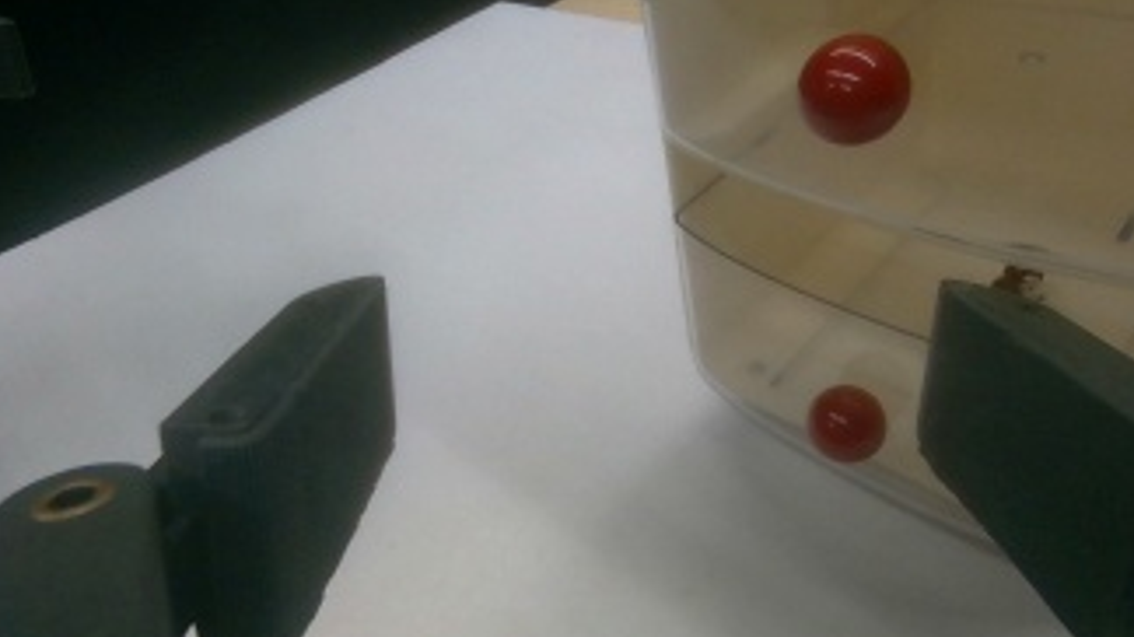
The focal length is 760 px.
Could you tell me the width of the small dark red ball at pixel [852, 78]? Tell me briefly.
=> Maybe 1.6 cm.
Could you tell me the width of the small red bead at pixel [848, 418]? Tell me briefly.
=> Maybe 1.6 cm.
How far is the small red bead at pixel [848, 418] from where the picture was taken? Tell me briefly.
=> I'd estimate 16.7 cm.
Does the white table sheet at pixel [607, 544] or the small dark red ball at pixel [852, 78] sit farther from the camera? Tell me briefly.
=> My answer is the white table sheet.
